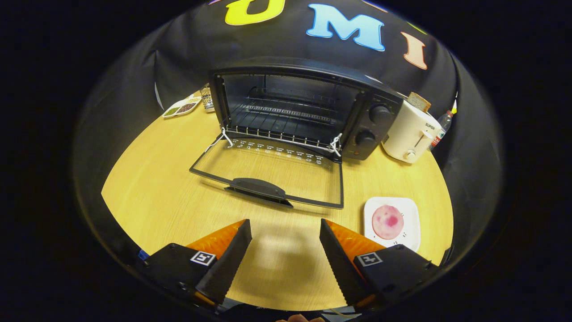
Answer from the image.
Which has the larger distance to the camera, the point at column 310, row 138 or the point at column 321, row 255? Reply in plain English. Comparing how far the point at column 310, row 138 and the point at column 321, row 255 are from the camera, the farther is the point at column 310, row 138.
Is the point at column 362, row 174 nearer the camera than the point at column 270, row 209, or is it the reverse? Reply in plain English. From the camera's viewpoint, the closer of the point at column 362, row 174 and the point at column 270, row 209 is the point at column 270, row 209.
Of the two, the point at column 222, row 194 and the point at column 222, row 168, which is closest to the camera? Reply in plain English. Of the point at column 222, row 194 and the point at column 222, row 168, the one in front from the camera's view is the point at column 222, row 194.
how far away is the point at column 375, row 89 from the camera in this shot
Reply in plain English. The camera sees the point at column 375, row 89 at a depth of 15.7 cm.
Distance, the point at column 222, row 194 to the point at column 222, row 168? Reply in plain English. Between the point at column 222, row 194 and the point at column 222, row 168, the distance is 6.3 cm.
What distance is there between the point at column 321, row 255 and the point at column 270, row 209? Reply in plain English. Between the point at column 321, row 255 and the point at column 270, row 209, the distance is 11.4 cm.
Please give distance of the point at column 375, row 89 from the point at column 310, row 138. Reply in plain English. The distance from the point at column 375, row 89 to the point at column 310, row 138 is 16.3 cm.
